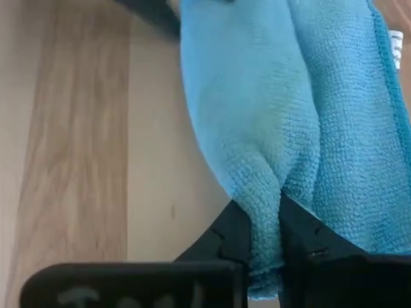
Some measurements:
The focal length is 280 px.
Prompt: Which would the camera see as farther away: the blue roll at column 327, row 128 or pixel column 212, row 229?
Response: blue roll at column 327, row 128

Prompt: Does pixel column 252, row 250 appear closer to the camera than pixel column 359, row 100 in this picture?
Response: Yes

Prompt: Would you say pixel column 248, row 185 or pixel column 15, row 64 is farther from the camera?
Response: pixel column 15, row 64

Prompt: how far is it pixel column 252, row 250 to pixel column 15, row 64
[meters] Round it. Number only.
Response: 0.12

